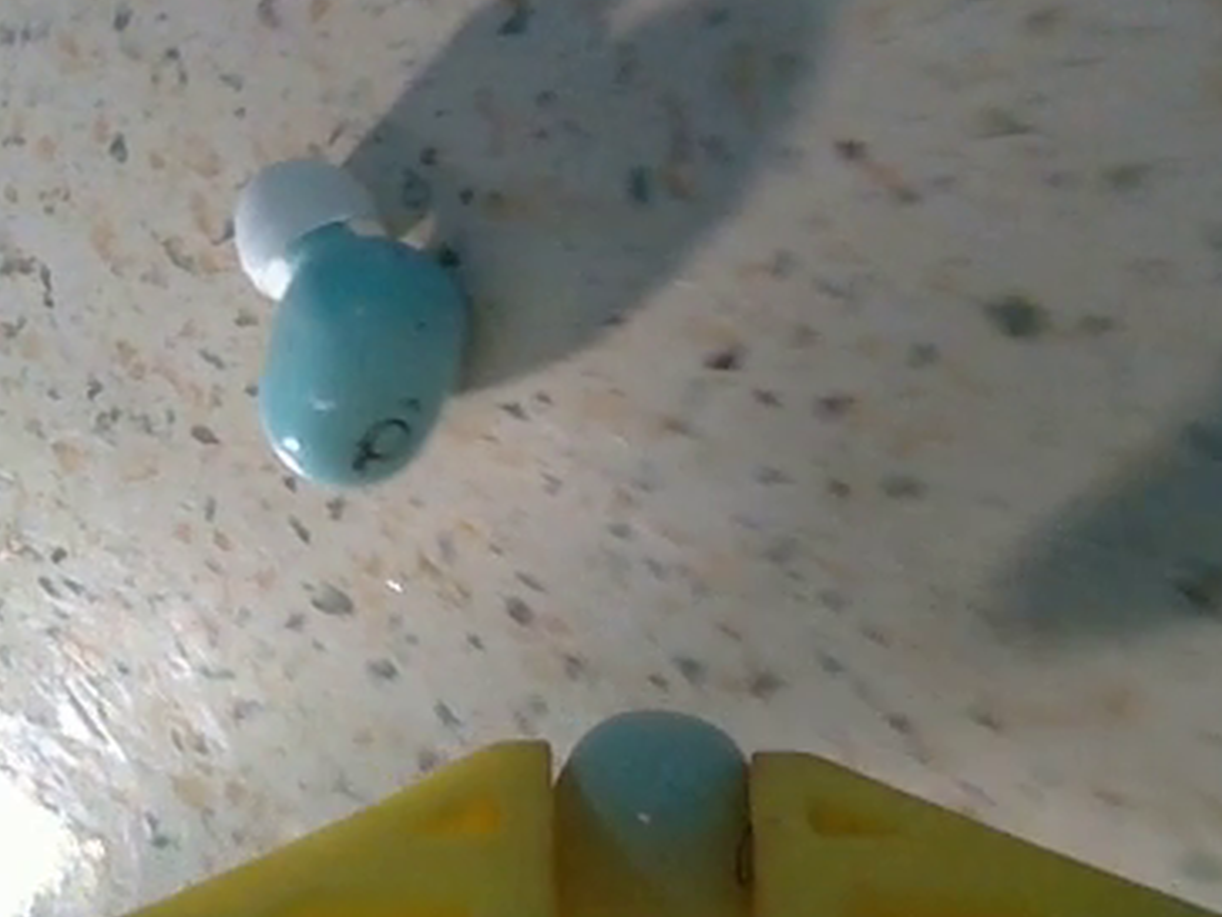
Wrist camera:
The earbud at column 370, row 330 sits 10 centimetres from the camera.
